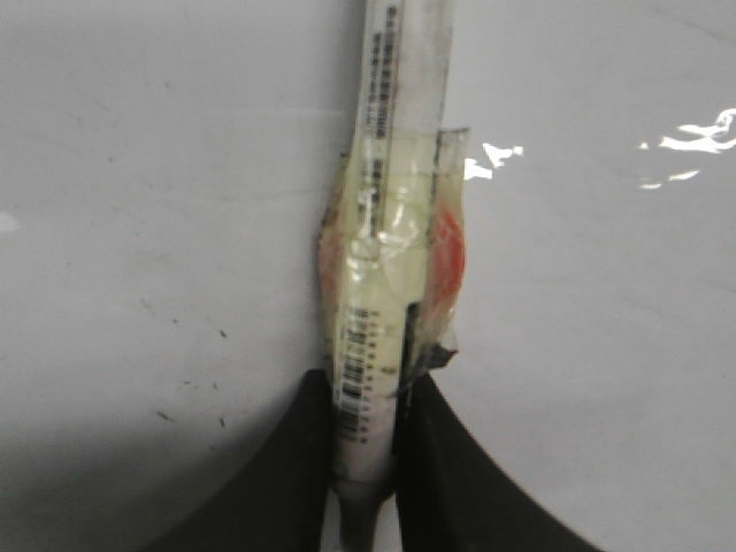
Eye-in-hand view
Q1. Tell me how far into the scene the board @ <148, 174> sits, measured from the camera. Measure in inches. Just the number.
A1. 4.5

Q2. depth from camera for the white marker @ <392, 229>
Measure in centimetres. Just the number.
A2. 8.8

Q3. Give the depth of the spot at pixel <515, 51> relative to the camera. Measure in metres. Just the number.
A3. 0.117

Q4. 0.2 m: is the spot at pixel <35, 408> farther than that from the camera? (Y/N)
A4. N

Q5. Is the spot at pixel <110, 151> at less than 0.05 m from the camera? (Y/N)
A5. N

